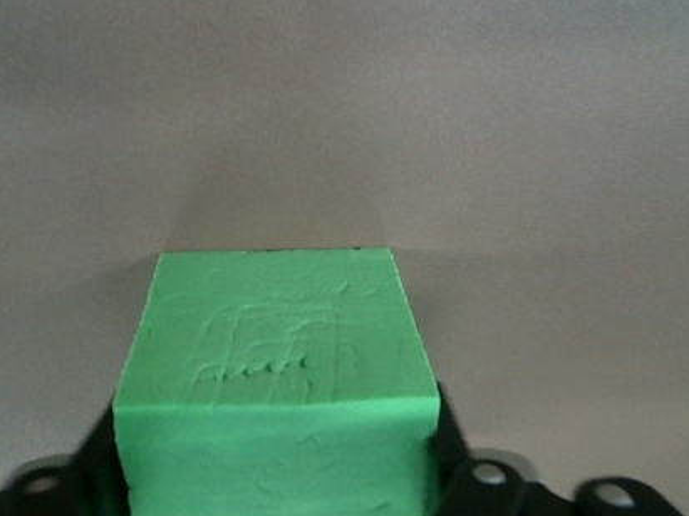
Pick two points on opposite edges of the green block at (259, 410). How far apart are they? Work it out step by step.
Actual size ≈ 6.0 cm
Edge pixels: (114, 410), (438, 410)
Size in pixels = 438 - 114 = 324 px
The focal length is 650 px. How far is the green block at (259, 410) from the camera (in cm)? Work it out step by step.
Depth = focal length × actual size / size in pixels = 650 × 6.0 / 324 = 12.0 cm
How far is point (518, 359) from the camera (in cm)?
19.1
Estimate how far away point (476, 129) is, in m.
0.17
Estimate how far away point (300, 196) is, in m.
0.17
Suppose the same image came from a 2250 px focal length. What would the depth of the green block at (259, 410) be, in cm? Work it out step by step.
Depth = focal length × actual size / size in pixels = 2250 × 6.0 / 324 = 41.7 cm
